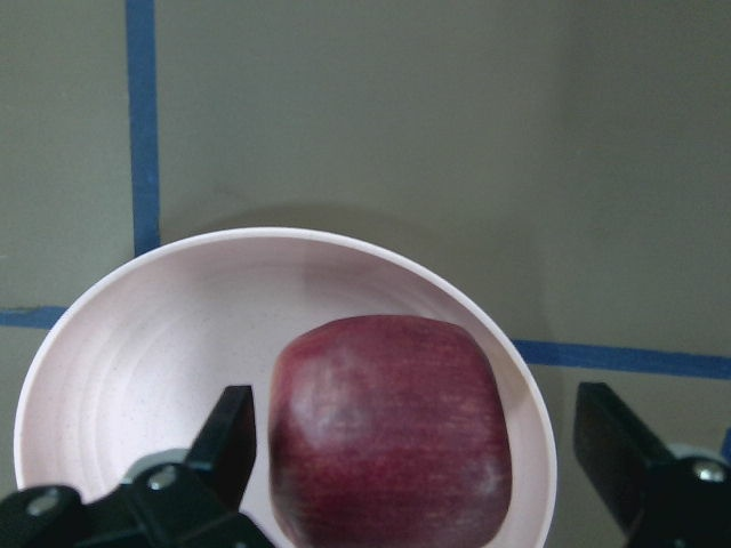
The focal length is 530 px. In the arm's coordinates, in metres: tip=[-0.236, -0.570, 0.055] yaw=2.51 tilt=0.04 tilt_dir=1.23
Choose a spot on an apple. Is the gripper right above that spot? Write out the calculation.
Apple: pixel (390, 450)
Going straight down, the gripper lands at: (413, 401)
Gap right in the image: about -0.007 m
Gap up in the image: about 0.001 m
Image right, in the arm's axes = (cos(yaw), sin(yaw)) = (cos(2.51), sin(2.51)) = (-0.807, 0.590)
Image up, in the arm's axes = (-sin(yaw), cos(yaw)) = (-0.590, -0.807)
Move = gap right * image right + gap up * image up = -0.007 * (-0.807, 0.590) + 0.001 * (-0.590, -0.807) = (0.005, -0.005) m
New position = tip + move = (-0.236, -0.570) + (0.005, -0.005) = (-0.231, -0.575) m
Length of the move = sqrt(0.005^2 + (-0.005)^2) = 0.007 m
Lined up (within 0.02 m)? 0.007 < 0.02, so yes
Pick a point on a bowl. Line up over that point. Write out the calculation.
Bowl: pixel (194, 319)
Going straight down, the gripper lands at: (413, 401)
Gap right in the image: about -0.080 m
Gap up in the image: about 0.011 m
Image right, in the arm's axes = (cos(yaw), sin(yaw)) = (cos(2.51), sin(2.51)) = (-0.807, 0.590)
Image up, in the arm's axes = (-sin(yaw), cos(yaw)) = (-0.590, -0.807)
Move = gap right * image right + gap up * image up = -0.080 * (-0.807, 0.590) + 0.011 * (-0.590, -0.807) = (0.058, -0.056) m
New position = tip + move = (-0.236, -0.570) + (0.058, -0.056) = (-0.178, -0.626) m
Length of the move = sqrt(0.058^2 + (-0.056)^2) = 0.081 m
Already lined up (within 0.02 m)? 0.081 >= 0.02, so no
